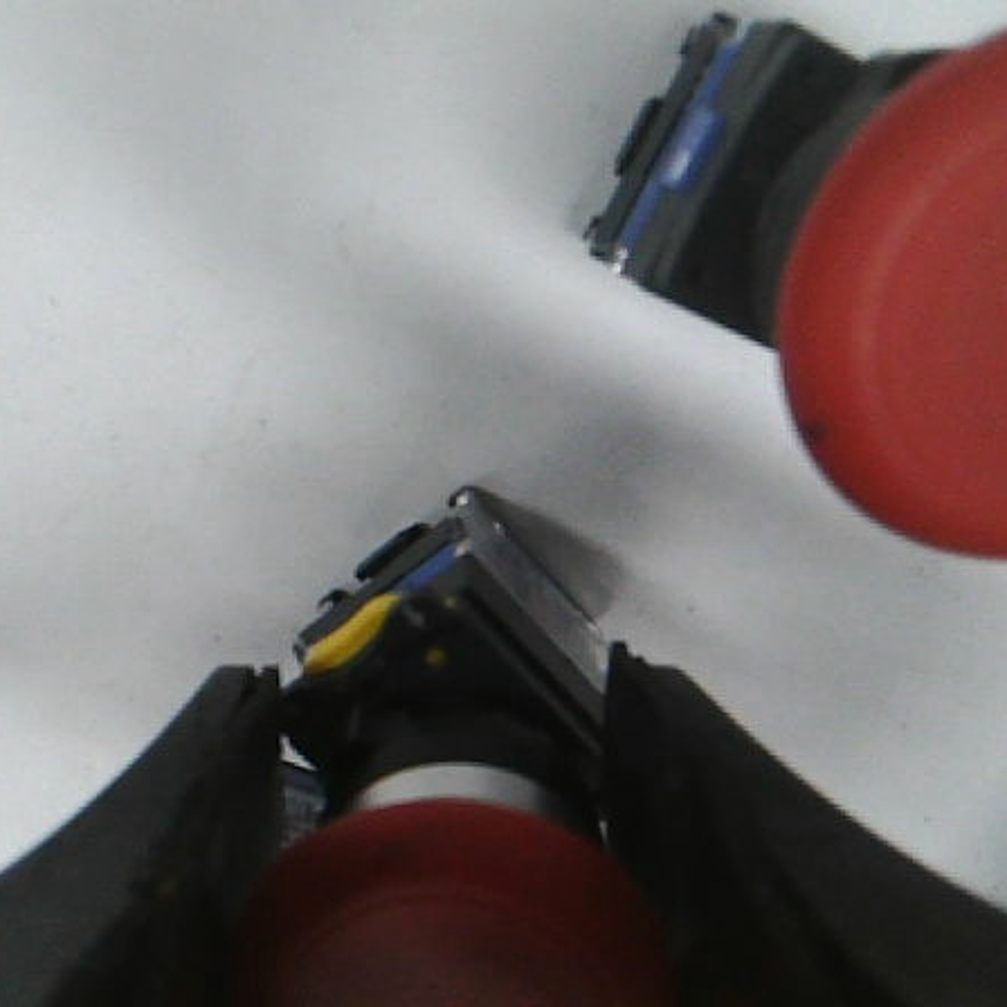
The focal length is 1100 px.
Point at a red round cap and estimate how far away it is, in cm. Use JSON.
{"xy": [969, 297], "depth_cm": 7.3}
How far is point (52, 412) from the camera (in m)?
0.151
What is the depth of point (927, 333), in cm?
7.4
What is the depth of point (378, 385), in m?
0.152
